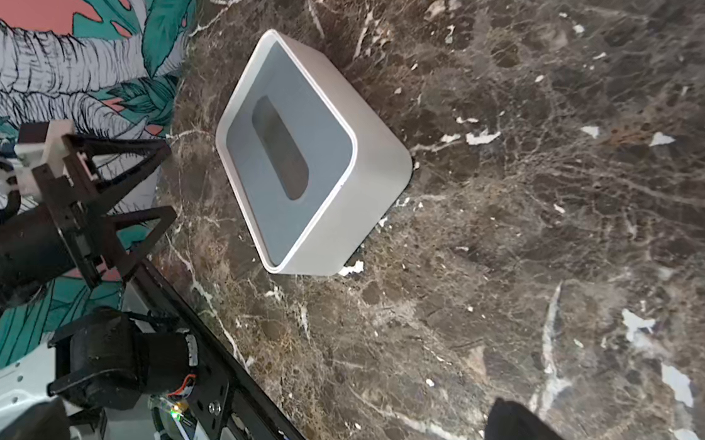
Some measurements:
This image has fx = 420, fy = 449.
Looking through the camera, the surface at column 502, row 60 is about 27.9 cm away.
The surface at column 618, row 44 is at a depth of 23.9 cm.
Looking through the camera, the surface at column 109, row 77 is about 62.0 cm away.
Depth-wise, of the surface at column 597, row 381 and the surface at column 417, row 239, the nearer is the surface at column 597, row 381.
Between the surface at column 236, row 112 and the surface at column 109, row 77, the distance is 38.7 cm.
